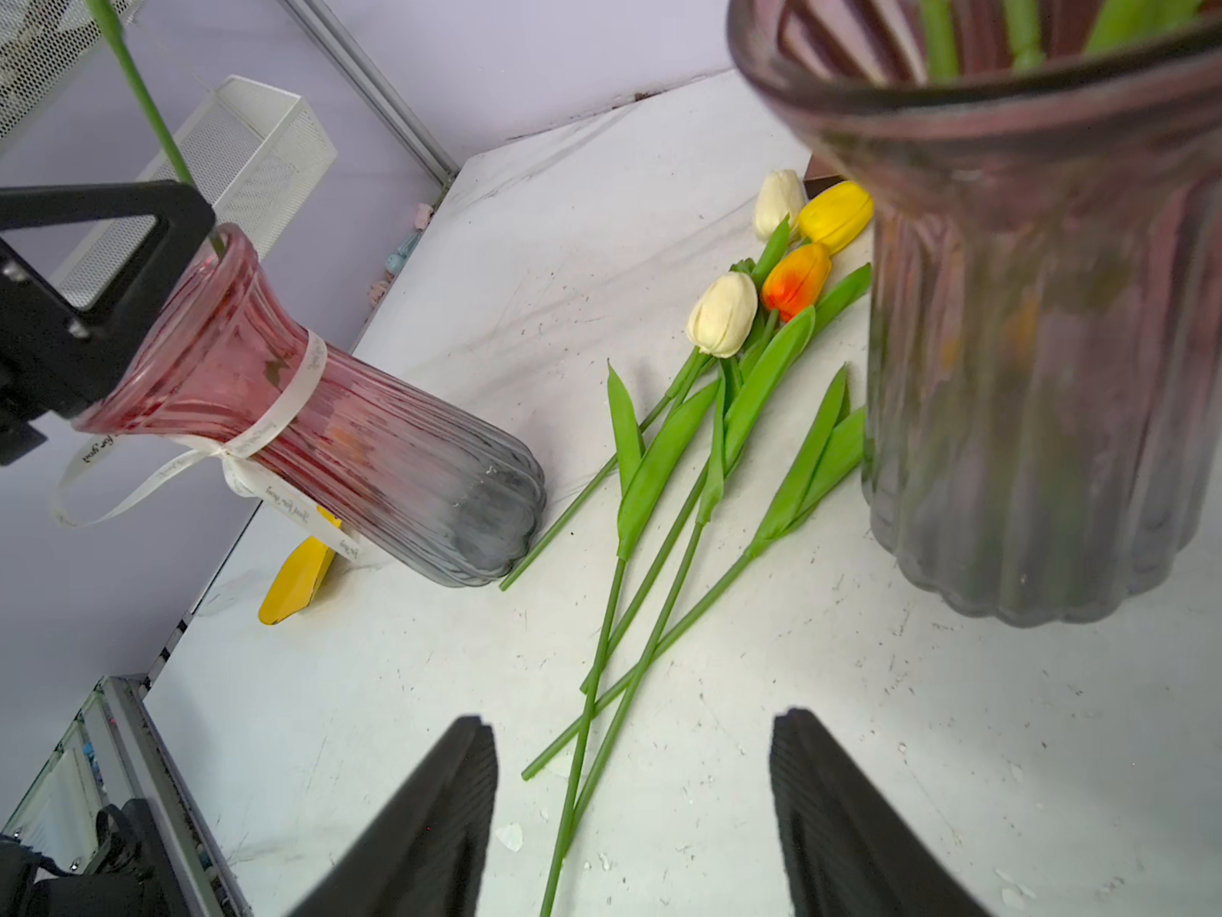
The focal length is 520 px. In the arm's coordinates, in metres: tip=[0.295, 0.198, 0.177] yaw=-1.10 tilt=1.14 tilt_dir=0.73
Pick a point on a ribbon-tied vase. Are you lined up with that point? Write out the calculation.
Ribbon-tied vase: at (346, 442)
Going straight down, the gripper lands at: (824, 795)
Offset right in the image ≈ -0.178 m
Offset up in the image ≈ 0.138 m
Image right, in the arm's axes = (cos(yaw), sin(yaw)) = (cos(-1.10), sin(-1.10)) = (0.454, -0.891)
Image up, in the arm's axes = (-sin(yaw), cos(yaw)) = (0.891, 0.454)
Move = offset right × image right + offset up × image up = -0.178 × (0.454, -0.891) + 0.138 × (0.891, 0.454) = (0.042, 0.221) m
Goal = tip + move = (0.295, 0.198) + (0.042, 0.221) = (0.337, 0.419) m
Length of the move = √(0.042² + 0.221²) = 0.225 m
Lined up (within 0.02 m)? 0.225 ≥ 0.02, so no
